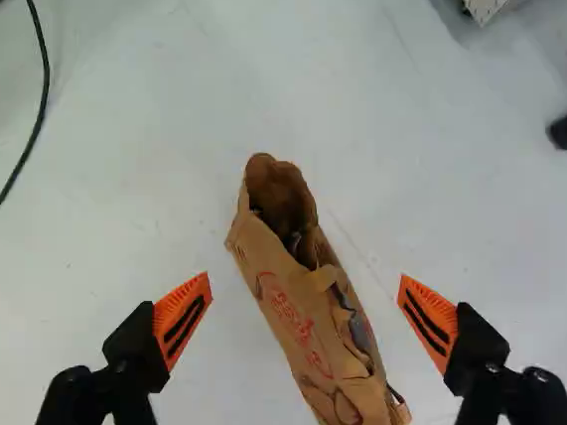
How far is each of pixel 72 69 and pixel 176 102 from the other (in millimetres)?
262

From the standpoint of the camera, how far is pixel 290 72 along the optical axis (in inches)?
21.38

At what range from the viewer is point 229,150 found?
1.794 ft

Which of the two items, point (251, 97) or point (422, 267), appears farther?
point (251, 97)

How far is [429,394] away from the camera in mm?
470

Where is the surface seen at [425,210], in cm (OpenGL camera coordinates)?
(31.1, 0.5, -49.6)

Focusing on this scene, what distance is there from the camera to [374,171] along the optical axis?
51.2 cm

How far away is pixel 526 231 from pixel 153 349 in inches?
27.56

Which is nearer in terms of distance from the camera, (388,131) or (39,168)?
(388,131)

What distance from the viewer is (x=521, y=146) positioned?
48.3 centimetres

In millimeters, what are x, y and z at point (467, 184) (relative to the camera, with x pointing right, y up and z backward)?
(403, 63, -491)

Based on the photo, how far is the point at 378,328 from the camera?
0.491 meters

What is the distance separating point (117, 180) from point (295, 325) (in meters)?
0.504

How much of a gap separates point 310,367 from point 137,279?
0.422 meters

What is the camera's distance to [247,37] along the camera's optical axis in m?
0.557

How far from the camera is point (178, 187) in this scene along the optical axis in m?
0.553

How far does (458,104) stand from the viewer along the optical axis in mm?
502

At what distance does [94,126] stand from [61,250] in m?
0.292

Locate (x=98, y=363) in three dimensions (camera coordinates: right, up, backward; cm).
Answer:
(-42.2, -34.8, -54.7)

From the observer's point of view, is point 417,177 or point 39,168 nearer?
point 417,177

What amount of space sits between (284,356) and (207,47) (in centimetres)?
70.8
